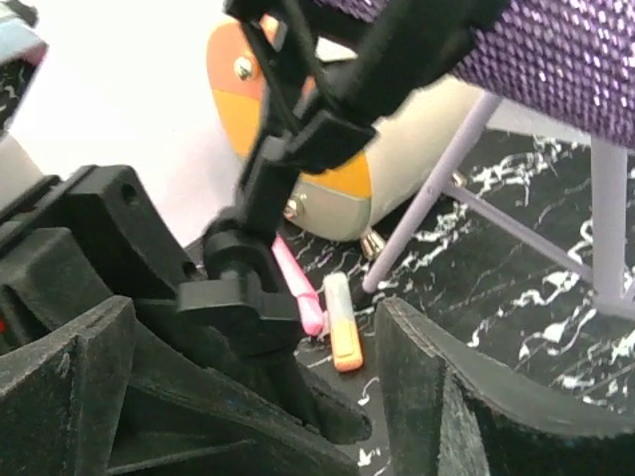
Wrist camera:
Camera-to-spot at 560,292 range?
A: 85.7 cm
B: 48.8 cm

B: 48.8 cm

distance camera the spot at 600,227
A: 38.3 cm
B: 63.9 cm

A: 38.3 cm

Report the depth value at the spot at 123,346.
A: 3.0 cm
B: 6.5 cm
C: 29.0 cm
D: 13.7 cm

D: 13.7 cm

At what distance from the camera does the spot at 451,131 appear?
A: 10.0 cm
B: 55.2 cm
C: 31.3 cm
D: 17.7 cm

B: 55.2 cm

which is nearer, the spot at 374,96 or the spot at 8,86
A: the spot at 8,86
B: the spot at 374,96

B: the spot at 374,96

